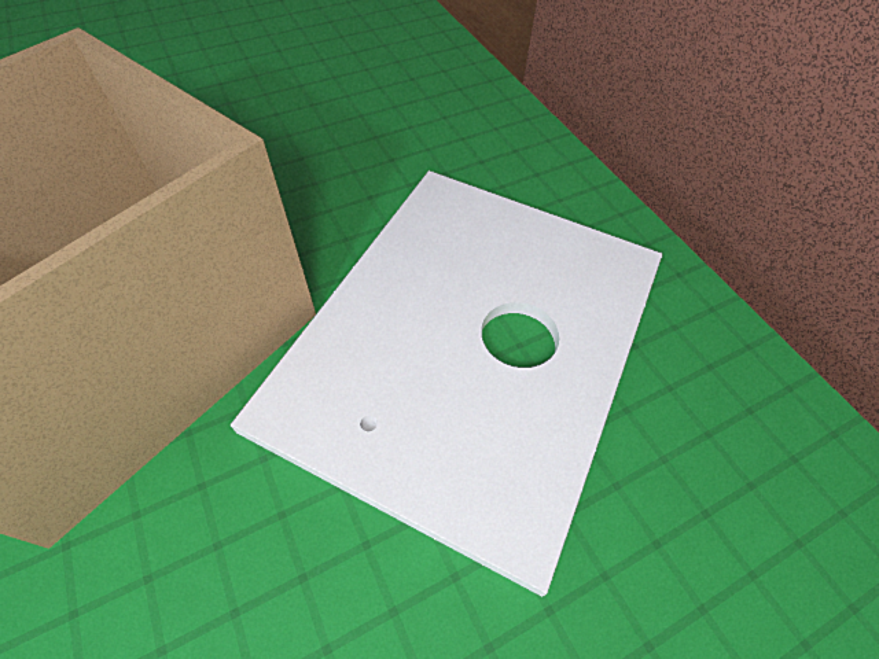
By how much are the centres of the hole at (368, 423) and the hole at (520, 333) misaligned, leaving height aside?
Around 96 millimetres

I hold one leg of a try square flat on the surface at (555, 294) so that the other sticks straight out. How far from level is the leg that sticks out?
Around 90°

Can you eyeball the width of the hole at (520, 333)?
Around 44 millimetres

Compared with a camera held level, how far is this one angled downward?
Around 57°

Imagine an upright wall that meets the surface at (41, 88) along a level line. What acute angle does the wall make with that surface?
Around 0°

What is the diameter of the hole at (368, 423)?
Around 8 millimetres

